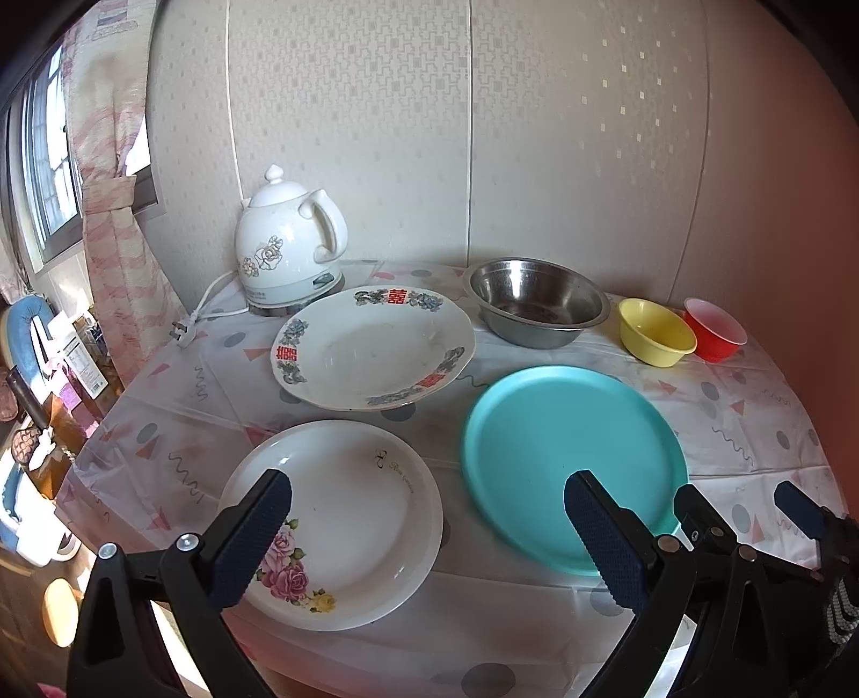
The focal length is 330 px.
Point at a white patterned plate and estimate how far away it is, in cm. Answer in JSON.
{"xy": [368, 347], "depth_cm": 35.1}
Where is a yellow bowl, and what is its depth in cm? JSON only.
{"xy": [660, 347], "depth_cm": 29.7}
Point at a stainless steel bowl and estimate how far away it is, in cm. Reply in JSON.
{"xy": [535, 304], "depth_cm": 41.9}
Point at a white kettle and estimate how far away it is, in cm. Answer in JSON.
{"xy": [288, 248], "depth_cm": 36.0}
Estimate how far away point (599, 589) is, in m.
0.16
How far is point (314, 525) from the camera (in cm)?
20.2
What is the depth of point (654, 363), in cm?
32.4
